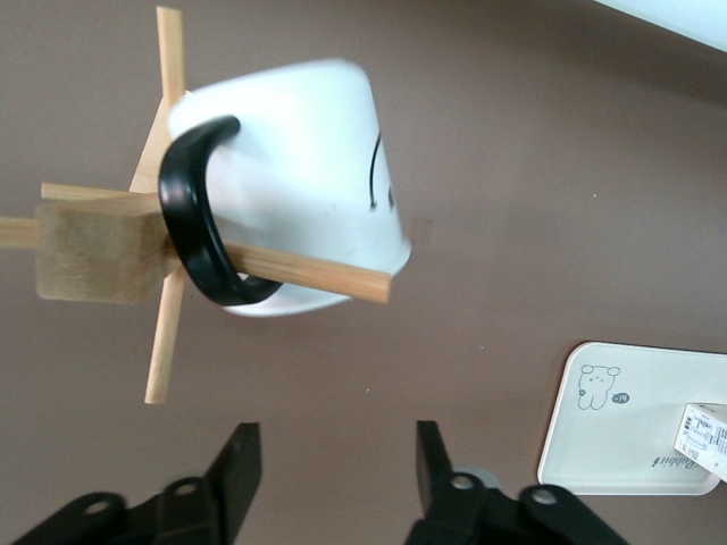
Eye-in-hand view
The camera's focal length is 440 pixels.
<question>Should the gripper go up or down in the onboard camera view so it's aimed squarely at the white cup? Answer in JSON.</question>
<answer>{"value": "up"}</answer>
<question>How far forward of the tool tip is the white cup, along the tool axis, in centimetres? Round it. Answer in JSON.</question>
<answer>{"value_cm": 1}</answer>
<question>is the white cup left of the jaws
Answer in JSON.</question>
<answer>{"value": true}</answer>
